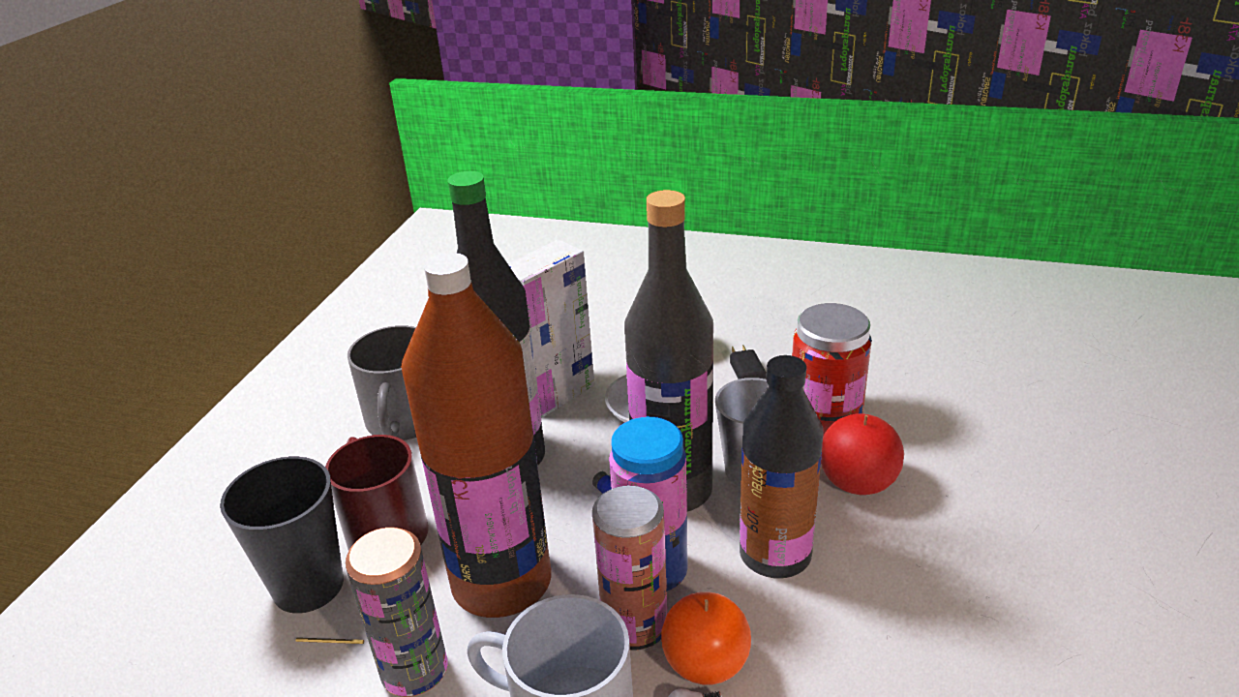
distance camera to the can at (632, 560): 68.2 cm
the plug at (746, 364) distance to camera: 102.7 cm
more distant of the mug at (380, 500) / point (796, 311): point (796, 311)
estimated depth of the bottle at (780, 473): 73.1 cm
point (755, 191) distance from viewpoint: 127.4 cm
